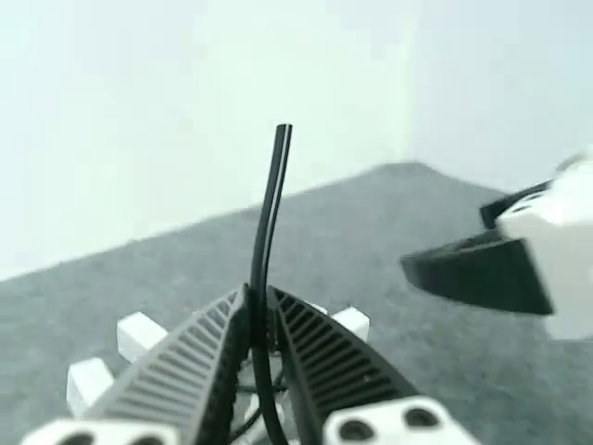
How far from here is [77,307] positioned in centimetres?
38.9

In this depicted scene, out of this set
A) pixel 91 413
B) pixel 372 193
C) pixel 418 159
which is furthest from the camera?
pixel 418 159

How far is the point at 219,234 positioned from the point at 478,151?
425mm

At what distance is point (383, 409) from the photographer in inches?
2.98

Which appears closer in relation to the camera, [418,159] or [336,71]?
[336,71]

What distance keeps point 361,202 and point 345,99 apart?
15.6 cm

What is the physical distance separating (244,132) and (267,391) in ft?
1.46

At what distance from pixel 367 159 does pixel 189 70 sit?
13.46 inches

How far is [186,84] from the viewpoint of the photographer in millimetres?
472

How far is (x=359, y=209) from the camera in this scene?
612mm

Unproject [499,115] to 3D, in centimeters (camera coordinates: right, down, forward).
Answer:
(30.4, -15.9, 62.0)

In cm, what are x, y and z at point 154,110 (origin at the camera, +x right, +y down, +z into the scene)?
(-15.4, -12.3, 46.0)

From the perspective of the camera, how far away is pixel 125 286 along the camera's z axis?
16.53 inches

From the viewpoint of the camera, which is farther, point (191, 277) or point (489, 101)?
point (489, 101)

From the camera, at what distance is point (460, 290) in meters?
0.15

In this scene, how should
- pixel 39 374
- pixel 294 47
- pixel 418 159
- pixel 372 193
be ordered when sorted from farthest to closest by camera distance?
pixel 418 159, pixel 372 193, pixel 294 47, pixel 39 374

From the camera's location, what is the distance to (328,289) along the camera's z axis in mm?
413

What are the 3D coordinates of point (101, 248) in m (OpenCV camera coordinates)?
(-0.220, 0.029, 0.477)

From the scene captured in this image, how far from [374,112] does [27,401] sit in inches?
23.00

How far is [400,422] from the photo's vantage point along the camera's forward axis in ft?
0.24

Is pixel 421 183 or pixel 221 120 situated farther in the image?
pixel 421 183

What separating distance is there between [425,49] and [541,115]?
7.96 inches

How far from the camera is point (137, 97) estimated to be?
445mm
